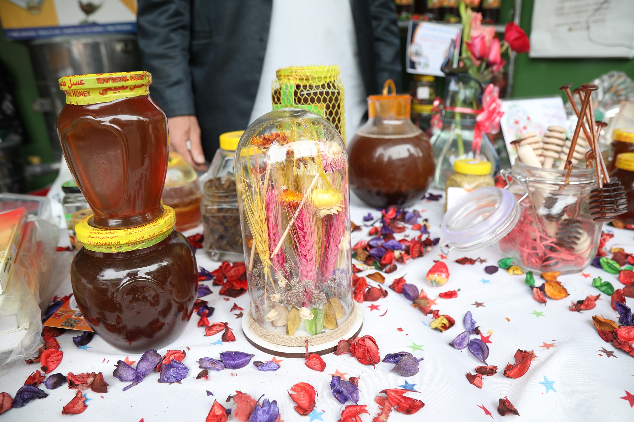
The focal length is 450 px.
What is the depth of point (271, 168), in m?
0.385
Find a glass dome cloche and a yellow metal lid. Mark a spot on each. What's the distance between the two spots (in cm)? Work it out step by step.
Glass dome cloche: at (295, 233), depth ~ 39.2 cm
Yellow metal lid: at (125, 234), depth ~ 35.9 cm
Offset in the image plane ~ 13.3 cm
Depth offset = 39.2 - 35.9 = 3.3 cm
Distance = sqrt(offset in the image plane**2 + depth offset**2) = sqrt(13.3**2 + 3.3**2) = 13.7 cm
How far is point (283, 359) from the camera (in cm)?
38.7
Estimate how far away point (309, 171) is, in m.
0.385
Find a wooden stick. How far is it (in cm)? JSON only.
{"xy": [295, 215], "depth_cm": 38.5}
